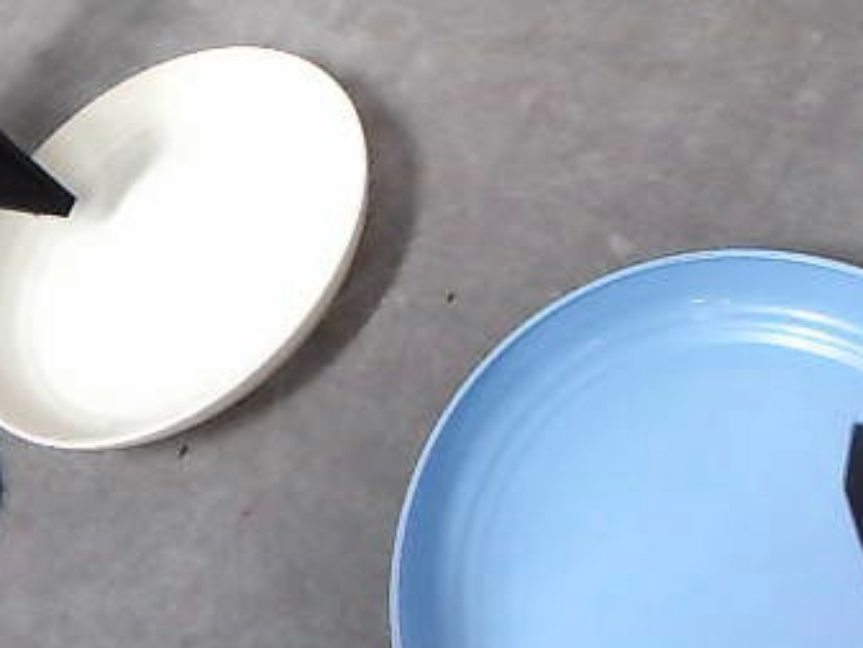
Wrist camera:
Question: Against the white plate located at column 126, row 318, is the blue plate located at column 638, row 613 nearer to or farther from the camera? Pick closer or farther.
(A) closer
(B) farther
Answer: (A)

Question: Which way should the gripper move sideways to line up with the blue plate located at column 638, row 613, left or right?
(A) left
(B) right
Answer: (B)

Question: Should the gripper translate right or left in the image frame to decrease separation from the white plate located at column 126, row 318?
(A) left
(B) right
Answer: (A)

